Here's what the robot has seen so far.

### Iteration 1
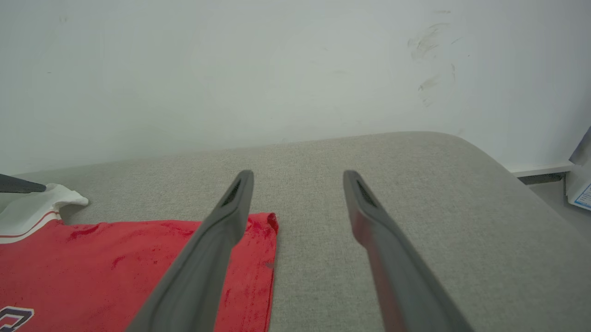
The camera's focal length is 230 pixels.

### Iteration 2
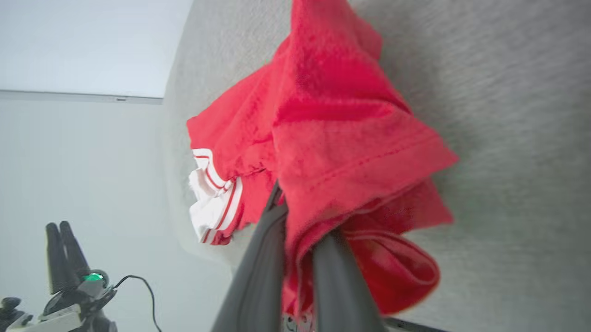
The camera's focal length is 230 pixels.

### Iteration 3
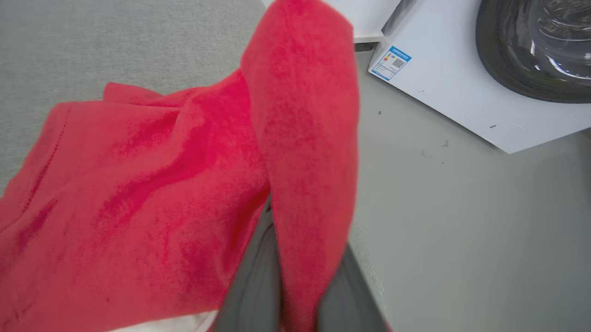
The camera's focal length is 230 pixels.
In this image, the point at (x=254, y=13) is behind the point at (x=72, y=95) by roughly 0.114 m.
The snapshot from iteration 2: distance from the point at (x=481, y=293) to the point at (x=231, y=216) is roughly 0.239 m
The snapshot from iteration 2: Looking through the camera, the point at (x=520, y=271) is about 0.097 m away.
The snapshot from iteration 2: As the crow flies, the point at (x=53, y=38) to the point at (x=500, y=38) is 0.967 m.
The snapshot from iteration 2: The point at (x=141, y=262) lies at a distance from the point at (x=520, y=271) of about 1.038 m.
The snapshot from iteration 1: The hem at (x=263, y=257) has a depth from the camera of 0.203 m.
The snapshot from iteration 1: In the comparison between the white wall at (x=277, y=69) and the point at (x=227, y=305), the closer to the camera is the point at (x=227, y=305).
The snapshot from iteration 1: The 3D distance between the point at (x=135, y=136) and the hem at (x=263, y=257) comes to 0.560 m.
